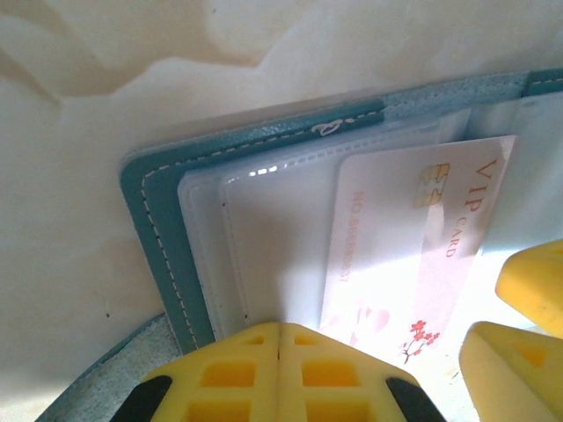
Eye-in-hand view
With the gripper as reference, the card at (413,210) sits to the right.
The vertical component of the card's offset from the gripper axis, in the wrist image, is 34 mm up.
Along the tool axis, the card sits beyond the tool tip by 10 mm.
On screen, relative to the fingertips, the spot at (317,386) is lower.
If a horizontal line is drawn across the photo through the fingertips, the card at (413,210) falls above it.
